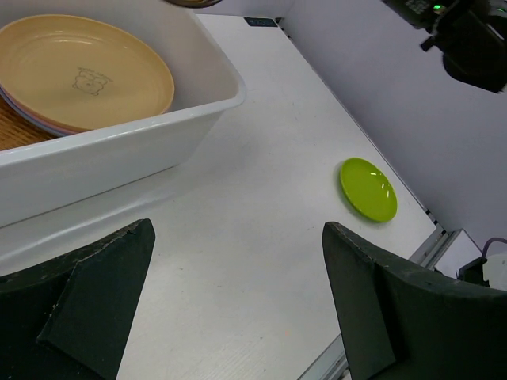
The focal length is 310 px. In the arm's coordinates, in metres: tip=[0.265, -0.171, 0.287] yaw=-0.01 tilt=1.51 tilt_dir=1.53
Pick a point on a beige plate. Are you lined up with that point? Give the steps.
Beige plate: at (81, 74)
Where the gripper would land, going straight down: (137, 330)
Error right in the image ≈ -0.140 m
Error up in the image ≈ 0.272 m
Image right, in the arm's axes = (cos(yaw), sin(yaw)) = (cos(-0.01), sin(-0.01)) = (1.000, -0.010)
Image up, in the arm's axes = (-sin(yaw), cos(yaw)) = (0.010, 1.000)
Move = error right × image right + error up × image up = -0.140 × (1.000, -0.010) + 0.272 × (0.010, 1.000) = (-0.137, 0.273) m
Target = tip + move = (0.265, -0.171) + (-0.137, 0.273) = (0.128, 0.102) m
Length of the move = √((-0.137)² + 0.273²) = 0.305 m
Lined up (within 0.02 m)? 0.305 ≥ 0.02, so no
